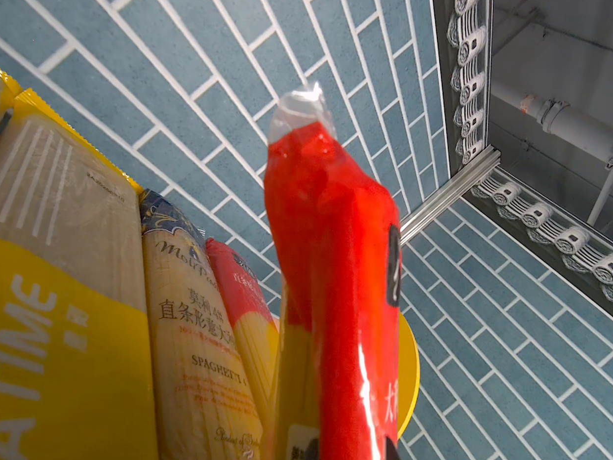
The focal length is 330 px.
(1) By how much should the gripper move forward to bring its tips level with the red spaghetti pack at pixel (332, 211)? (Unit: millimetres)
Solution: approximately 13 millimetres
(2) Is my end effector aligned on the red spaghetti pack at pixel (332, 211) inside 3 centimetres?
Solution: no
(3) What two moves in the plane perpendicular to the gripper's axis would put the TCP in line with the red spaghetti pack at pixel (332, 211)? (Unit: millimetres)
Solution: 3 millimetres to the left and 62 millimetres up
